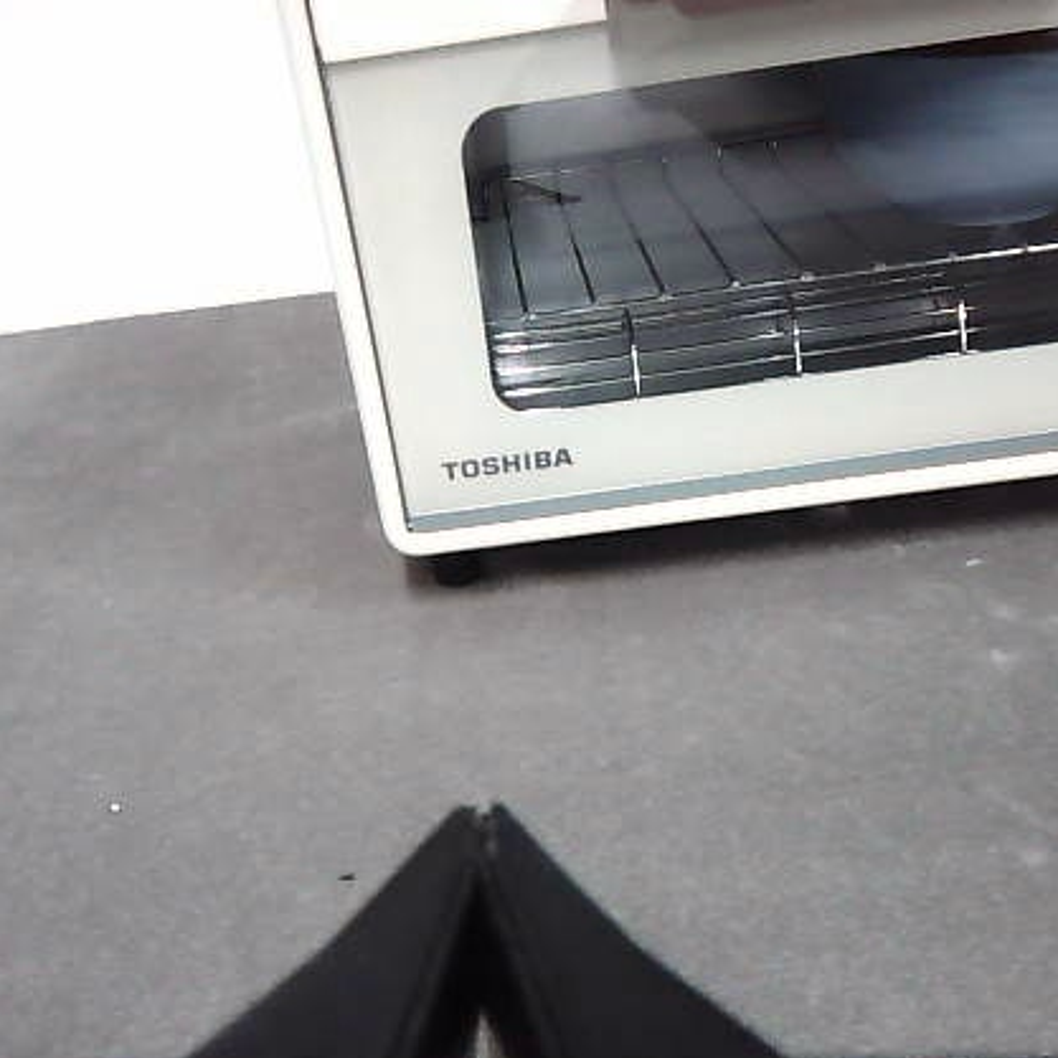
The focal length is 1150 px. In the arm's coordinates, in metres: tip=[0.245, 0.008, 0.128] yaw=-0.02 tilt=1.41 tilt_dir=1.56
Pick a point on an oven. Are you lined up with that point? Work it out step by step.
Oven: at (790, 305)
Where the gripper would land, going straight down: below the image
Offset right in the image ≈ 0.092 m
Offset up in the image ≈ 0.249 m
Image right, in the arm's axes = (cos(yaw), sin(yaw)) = (cos(-0.02), sin(-0.02)) = (1.000, -0.020)
Image up, in the arm's axes = (-sin(yaw), cos(yaw)) = (0.020, 1.000)
Move = offset right × image right + offset up × image up = 0.092 × (1.000, -0.020) + 0.249 × (0.020, 1.000) = (0.097, 0.247) m
Goal = tip + move = (0.245, 0.008) + (0.097, 0.247) = (0.342, 0.255) m
Distance to move = √(0.097² + 0.247²) = 0.265 m
Lined up (within 0.02 m)? 0.265 ≥ 0.02, so no
